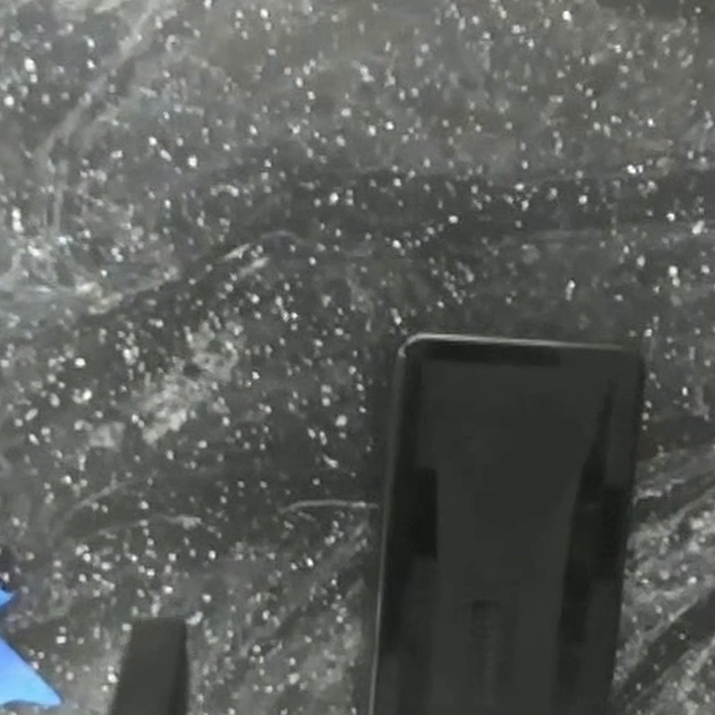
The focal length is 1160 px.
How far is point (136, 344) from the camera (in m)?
0.25
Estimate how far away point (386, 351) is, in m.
0.25
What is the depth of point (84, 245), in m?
0.25
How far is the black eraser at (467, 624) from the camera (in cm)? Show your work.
True span ~ 5.3 cm
Edges: (376, 618), (618, 634)
Span in pixels = sqrt((618 - 376)**2 + (634 - 618)**2) = 243 px
Depth = focal length * true span / span in pixels = 1160 * 5.3 / 243 = 25.3 cm
